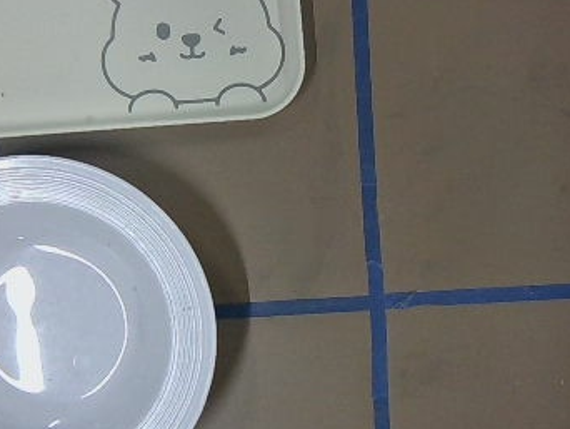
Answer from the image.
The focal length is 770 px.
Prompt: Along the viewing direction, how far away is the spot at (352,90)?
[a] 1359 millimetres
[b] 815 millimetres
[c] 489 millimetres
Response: c

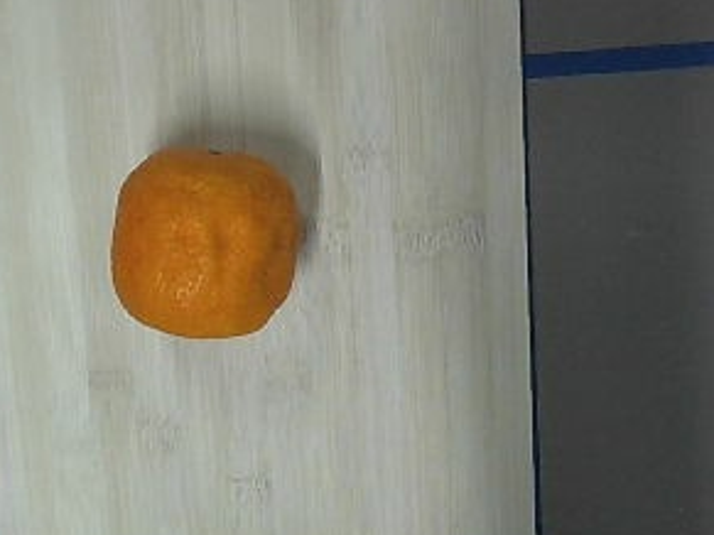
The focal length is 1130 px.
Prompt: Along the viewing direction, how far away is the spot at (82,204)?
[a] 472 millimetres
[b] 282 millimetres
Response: a

